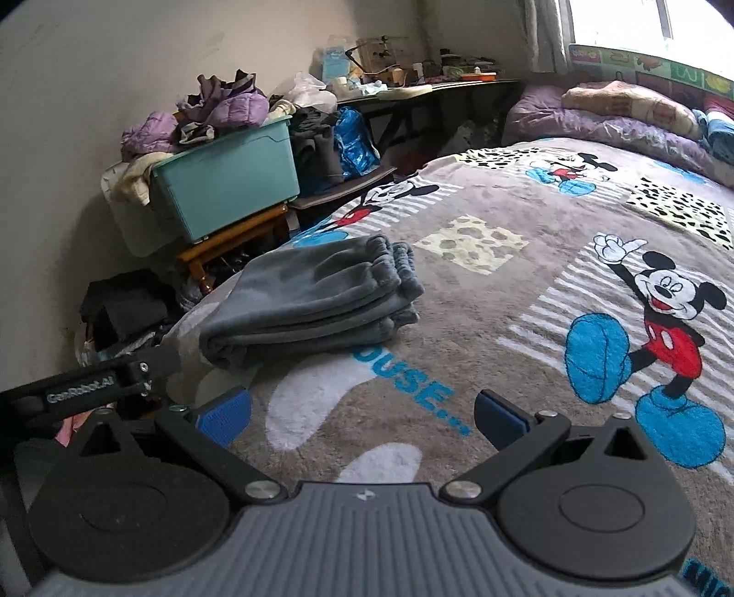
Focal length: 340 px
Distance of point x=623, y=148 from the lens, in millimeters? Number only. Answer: 823
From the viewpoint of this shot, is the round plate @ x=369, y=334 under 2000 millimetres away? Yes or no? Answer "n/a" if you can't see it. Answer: n/a
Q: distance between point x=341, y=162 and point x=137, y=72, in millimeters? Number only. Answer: 978
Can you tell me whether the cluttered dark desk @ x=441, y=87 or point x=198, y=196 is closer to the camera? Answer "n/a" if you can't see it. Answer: point x=198, y=196
